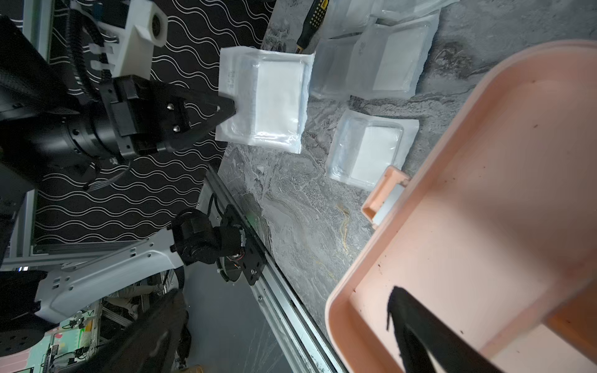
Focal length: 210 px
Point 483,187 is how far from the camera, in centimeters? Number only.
13.2
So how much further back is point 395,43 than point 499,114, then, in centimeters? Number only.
15.6
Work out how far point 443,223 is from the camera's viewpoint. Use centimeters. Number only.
14.4
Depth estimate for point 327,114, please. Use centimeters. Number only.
36.0
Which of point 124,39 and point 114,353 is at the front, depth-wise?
point 114,353
